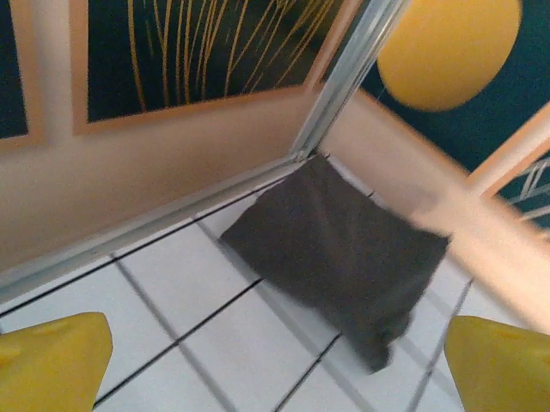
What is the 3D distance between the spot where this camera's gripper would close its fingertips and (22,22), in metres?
0.229

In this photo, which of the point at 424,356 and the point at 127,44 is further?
the point at 424,356

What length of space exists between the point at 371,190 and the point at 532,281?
26.3cm

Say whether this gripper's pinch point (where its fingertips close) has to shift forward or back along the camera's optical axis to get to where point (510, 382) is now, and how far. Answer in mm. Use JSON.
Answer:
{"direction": "back", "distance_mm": 23}

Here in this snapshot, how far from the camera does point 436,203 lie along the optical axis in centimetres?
52.7

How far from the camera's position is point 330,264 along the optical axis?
38.0cm

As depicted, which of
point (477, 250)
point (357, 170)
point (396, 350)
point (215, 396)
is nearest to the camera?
point (215, 396)

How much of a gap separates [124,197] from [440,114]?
0.437 metres

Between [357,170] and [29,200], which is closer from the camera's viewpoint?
[29,200]

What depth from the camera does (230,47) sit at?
0.332m

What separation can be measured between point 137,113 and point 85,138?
49mm

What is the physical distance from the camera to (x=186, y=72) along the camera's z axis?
313 millimetres

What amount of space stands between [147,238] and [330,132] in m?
0.376

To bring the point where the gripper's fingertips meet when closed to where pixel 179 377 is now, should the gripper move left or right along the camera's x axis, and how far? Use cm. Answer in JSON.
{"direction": "left", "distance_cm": 7.9}

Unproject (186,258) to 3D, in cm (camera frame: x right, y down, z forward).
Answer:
(-9.1, 5.3, 35.5)

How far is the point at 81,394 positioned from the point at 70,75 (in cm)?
22.9

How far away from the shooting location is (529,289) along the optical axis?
48.5 cm

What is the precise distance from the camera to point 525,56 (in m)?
0.406

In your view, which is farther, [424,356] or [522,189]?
[522,189]

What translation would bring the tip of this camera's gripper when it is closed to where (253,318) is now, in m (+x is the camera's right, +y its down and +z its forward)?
(-0.021, 0.077, 0.246)

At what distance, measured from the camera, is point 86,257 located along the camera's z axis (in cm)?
31.5

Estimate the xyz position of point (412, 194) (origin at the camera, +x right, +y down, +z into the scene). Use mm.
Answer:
(224, -22, 545)

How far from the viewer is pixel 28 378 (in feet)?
0.212

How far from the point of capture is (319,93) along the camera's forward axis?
54.3 cm

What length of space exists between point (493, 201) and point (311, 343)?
1.115 feet

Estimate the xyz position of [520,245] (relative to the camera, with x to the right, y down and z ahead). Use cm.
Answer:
(34.9, 5.4, 47.6)

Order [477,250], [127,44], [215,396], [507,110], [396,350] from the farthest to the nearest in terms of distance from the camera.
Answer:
[477,250] → [507,110] → [396,350] → [215,396] → [127,44]
